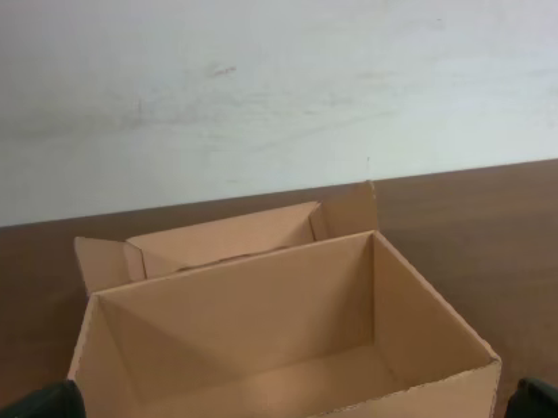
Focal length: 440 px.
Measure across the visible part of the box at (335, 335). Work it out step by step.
Actual size ≈ 20.4 cm
Endpoints: (80, 337), (475, 334)
Size in the image = √((475 - 80)² + (337 - 334)²) = 395 px
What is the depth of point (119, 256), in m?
0.375
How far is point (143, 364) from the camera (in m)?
0.302
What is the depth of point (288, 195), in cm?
61.9
